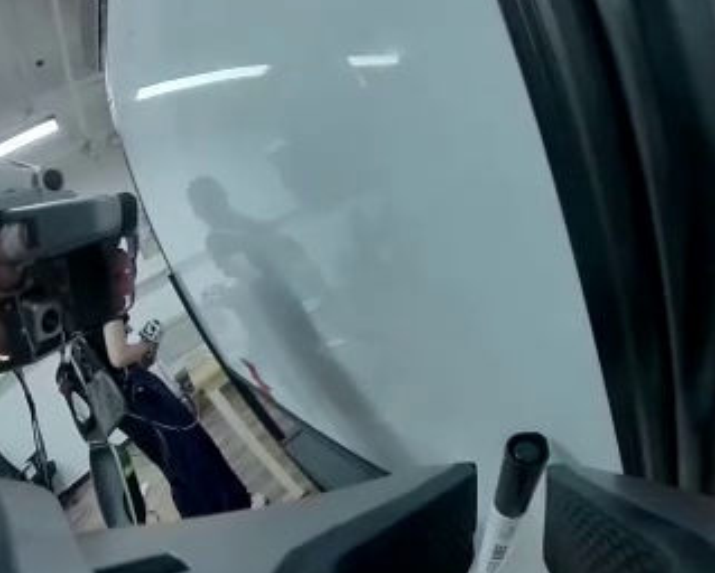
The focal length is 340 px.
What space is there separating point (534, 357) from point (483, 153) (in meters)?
0.065

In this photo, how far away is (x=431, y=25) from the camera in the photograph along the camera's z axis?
77mm

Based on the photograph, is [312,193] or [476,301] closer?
[476,301]

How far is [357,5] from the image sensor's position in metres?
0.094

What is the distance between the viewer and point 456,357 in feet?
0.430

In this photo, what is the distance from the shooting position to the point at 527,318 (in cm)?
9.2

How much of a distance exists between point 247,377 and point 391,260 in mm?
726

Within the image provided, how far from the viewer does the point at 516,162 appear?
7.4 centimetres

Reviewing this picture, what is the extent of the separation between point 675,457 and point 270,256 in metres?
0.249

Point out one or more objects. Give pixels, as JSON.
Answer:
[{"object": "black cap", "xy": [516, 468]}, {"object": "marker", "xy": [500, 536]}]

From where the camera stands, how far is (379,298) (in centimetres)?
15.7

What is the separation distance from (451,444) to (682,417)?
0.141 meters

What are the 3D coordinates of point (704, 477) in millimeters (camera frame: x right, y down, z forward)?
(93, 57, 52)

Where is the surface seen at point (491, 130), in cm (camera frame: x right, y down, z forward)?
(3.1, -4.0, 7.6)

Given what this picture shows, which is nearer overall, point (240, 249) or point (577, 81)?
point (577, 81)

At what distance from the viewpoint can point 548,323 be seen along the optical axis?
86 millimetres

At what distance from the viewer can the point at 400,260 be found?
13.1cm

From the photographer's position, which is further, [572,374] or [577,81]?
[572,374]
